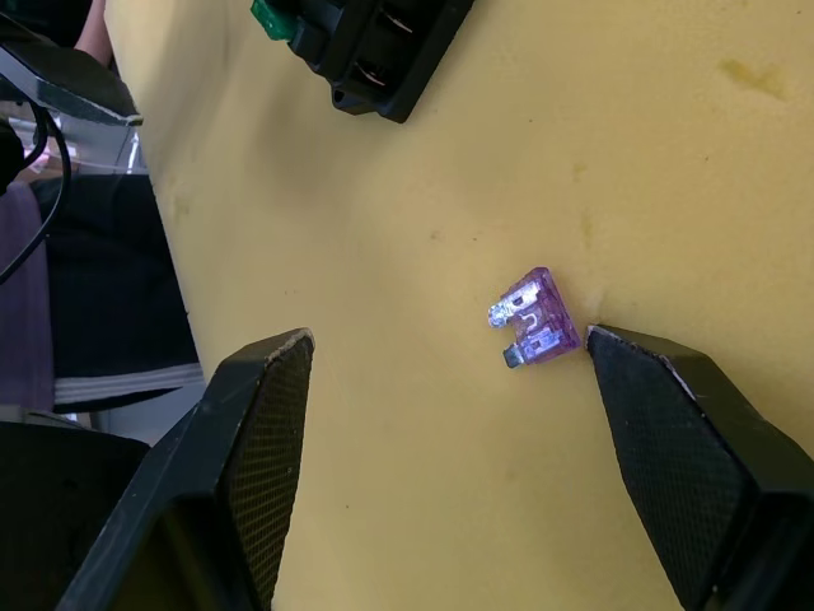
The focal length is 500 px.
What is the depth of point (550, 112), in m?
0.108
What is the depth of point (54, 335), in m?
0.659
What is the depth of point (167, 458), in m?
0.062
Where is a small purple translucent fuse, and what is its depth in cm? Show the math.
Location: (536, 320)
Edge pixels: (514, 285), (548, 361)
Apparent size = sqrt((548 - 514)^2 + (361 - 285)^2) = 83 px
Physical size ≈ 1.8 cm
Distance from the camera = focal length * physical size / apparent size = 500 * 1.8 / 83 = 10.8 cm
